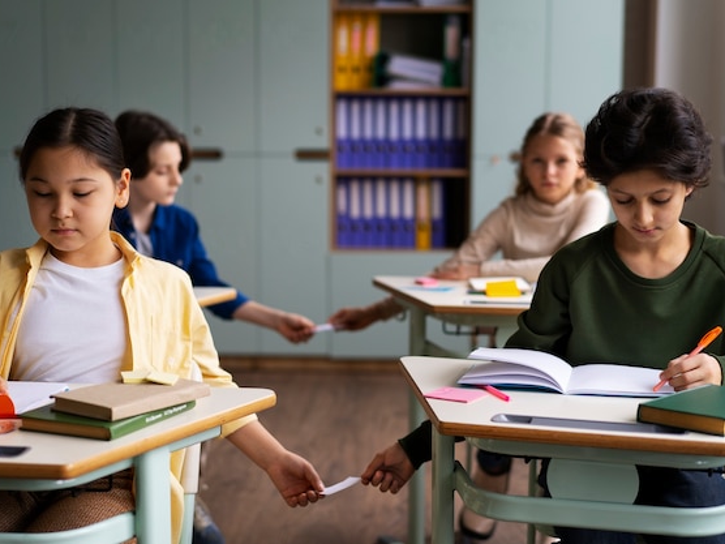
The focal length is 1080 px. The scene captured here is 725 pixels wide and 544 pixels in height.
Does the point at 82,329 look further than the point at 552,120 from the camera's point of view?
No

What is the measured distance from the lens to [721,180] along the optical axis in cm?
497

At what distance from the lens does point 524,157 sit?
134 inches

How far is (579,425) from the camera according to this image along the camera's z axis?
5.04 ft

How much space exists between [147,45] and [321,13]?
873 mm

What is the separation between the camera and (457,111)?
545 cm

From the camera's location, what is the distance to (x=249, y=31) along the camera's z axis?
5.33 meters

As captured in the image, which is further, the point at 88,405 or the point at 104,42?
the point at 104,42

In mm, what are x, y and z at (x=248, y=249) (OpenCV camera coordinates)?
(-575, -112, 5469)

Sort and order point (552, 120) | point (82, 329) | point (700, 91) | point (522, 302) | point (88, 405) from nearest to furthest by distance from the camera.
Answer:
point (88, 405), point (82, 329), point (522, 302), point (552, 120), point (700, 91)

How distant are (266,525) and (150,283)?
1413mm

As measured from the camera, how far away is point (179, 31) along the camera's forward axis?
210 inches

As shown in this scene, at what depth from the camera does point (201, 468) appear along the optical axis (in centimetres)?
332

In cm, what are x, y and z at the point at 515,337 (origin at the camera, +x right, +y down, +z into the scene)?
(29, 12, 206)

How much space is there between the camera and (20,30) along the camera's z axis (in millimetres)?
5395

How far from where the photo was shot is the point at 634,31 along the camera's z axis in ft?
18.2

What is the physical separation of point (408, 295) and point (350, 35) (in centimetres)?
270

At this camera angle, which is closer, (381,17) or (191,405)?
(191,405)

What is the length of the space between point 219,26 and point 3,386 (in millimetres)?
3900

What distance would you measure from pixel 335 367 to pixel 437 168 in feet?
3.71

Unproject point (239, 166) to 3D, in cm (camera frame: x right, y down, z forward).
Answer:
(-62, -53, 542)

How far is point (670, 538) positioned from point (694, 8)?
3.98 metres

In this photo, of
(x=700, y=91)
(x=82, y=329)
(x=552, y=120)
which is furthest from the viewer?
(x=700, y=91)
